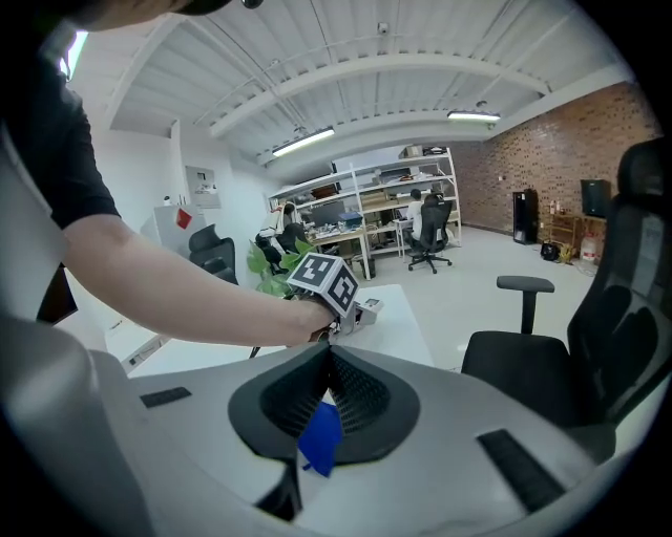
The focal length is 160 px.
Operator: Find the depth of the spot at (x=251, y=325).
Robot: 0.171 metres
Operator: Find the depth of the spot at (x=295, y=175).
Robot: 3.950 metres
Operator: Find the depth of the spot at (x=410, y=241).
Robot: 2.307 metres
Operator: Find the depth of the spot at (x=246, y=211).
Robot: 2.617 metres
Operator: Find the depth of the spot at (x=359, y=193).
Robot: 2.944 metres
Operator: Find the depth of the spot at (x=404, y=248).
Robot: 2.753 metres
